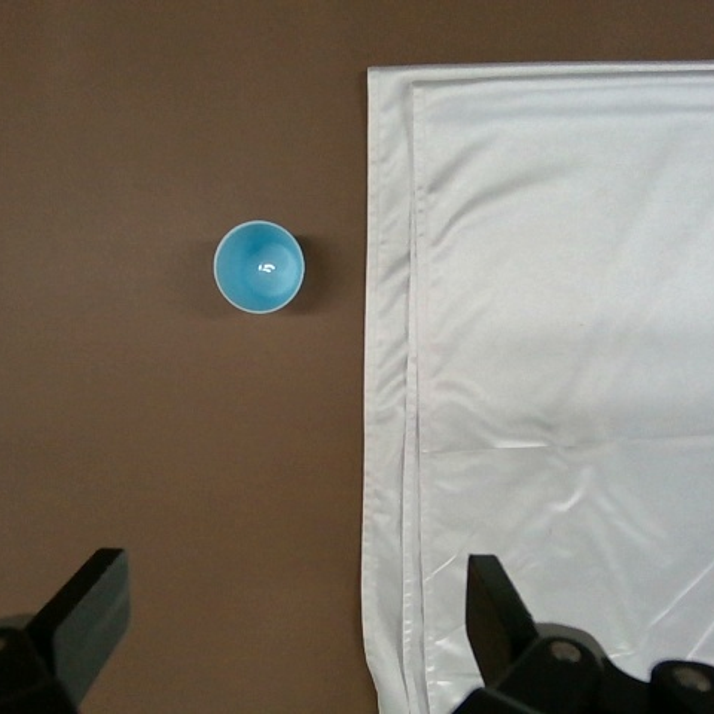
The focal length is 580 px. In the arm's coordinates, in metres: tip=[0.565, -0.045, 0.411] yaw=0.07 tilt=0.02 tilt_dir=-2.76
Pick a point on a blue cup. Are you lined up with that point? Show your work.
Blue cup: pixel (259, 259)
Spot straight below the gripper: (334, 386)
Error right in the picture: about -0.070 m
Error up in the picture: about 0.126 m
Picture right, in the arm's axes = (cos(yaw), sin(yaw)) = (cos(0.07), sin(0.07)) = (0.998, 0.070)
Picture up, in the arm's axes = (-sin(yaw), cos(yaw)) = (-0.070, 0.998)
Move = error right * picture right + error up * picture up = -0.070 * (0.998, 0.070) + 0.126 * (-0.070, 0.998) = (-0.079, 0.121) m
Target = tip + move = (0.565, -0.045) + (-0.079, 0.121) = (0.486, 0.076) m
Distance to move = sqrt((-0.079)^2 + 0.121^2) = 0.145 m
Lined up (within 0.02 m)? 0.145 >= 0.02, so no
